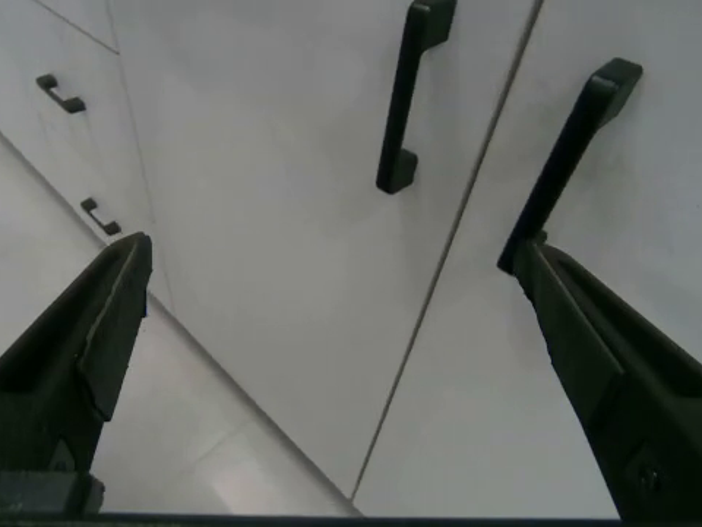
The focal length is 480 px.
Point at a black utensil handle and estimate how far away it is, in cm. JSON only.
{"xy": [610, 85], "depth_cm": 17.1}
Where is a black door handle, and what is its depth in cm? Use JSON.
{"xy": [427, 24], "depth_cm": 21.0}
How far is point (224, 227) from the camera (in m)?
0.477
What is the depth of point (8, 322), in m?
0.926
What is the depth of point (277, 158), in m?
0.361
